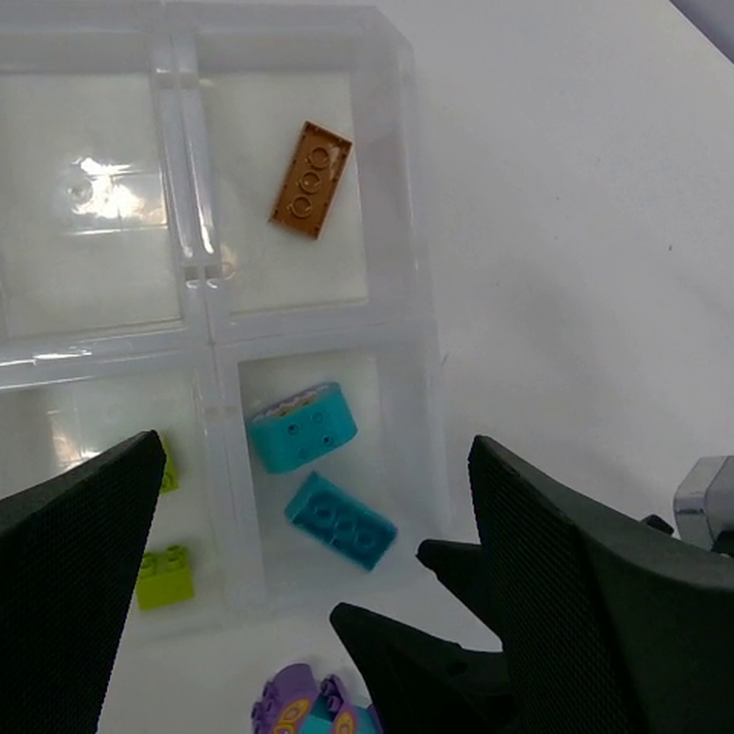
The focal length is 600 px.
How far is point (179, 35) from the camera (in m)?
0.283
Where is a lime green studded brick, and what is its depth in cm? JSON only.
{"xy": [164, 581], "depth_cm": 35.2}
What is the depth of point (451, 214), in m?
0.404
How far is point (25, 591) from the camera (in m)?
0.086
